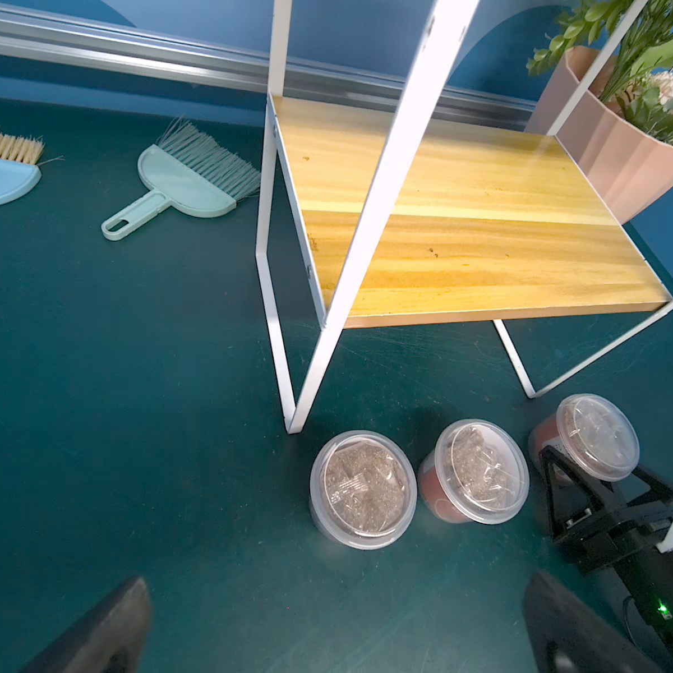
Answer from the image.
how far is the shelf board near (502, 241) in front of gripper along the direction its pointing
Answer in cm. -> Approx. 21.6 cm
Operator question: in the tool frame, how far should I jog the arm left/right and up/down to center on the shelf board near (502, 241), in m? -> Right by 0.120 m and up by 0.038 m
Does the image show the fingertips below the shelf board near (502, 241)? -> Yes
